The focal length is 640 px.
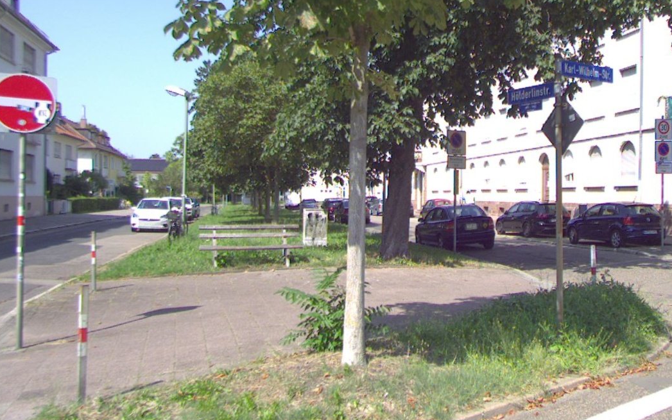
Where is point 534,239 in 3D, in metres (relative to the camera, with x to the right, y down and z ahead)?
(7.30, 1.04, 22.90)

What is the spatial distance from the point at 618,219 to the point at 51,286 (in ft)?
52.5

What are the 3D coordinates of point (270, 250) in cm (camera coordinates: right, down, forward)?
(-135, 82, 1370)

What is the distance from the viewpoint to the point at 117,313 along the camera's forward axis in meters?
8.62

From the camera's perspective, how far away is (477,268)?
510 inches

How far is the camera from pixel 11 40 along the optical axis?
126 feet

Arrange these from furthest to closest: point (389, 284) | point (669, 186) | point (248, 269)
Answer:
point (669, 186) > point (248, 269) > point (389, 284)

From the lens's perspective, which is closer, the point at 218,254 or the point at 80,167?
the point at 218,254

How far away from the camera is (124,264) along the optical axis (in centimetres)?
1299

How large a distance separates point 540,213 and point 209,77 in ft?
44.0

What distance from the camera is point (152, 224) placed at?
2891 cm

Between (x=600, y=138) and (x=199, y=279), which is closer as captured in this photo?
(x=199, y=279)

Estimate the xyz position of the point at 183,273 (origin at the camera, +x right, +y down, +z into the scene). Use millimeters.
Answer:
(-2758, 1111, 11969)

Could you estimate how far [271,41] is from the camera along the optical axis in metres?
4.96

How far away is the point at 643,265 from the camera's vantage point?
13.7 m

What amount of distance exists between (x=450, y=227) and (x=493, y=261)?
460 centimetres

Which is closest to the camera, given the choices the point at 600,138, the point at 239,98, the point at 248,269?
the point at 248,269

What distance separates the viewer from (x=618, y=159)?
25853 mm

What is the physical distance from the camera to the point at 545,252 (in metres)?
16.8

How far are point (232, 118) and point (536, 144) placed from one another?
57.4 feet

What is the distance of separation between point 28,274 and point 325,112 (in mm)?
6760

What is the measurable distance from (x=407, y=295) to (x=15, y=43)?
1456 inches

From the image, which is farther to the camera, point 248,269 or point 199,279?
point 248,269
